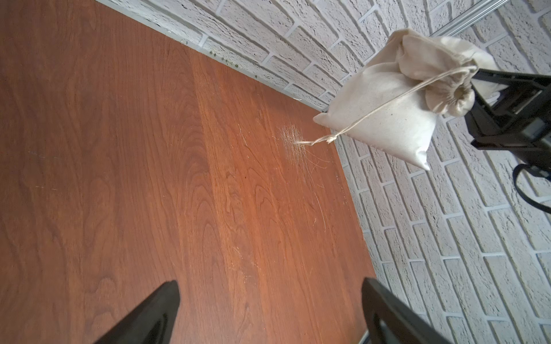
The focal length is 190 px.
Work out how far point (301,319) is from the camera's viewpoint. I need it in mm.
398 mm
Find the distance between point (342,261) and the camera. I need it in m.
0.570 m
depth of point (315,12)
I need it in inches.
18.2 in
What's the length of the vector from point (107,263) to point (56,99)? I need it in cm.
19.9 cm
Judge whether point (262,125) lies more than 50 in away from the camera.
No
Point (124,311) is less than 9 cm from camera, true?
No
